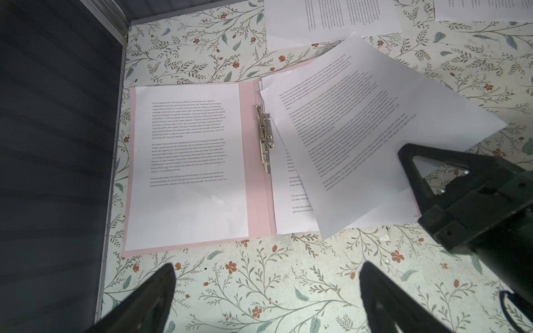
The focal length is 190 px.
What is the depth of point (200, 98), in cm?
39.2
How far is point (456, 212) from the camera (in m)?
0.136
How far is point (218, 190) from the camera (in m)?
0.340
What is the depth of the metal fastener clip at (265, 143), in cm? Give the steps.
Actual size ≈ 13.8 cm
Opposite edges: (262, 104), (269, 173)
Apparent size = √((269 − 262)² + (173 − 104)²) = 69 px
Distance from the camera = focal length × actual size ÷ apparent size = 190 × 13.8 ÷ 69 = 38.0 cm
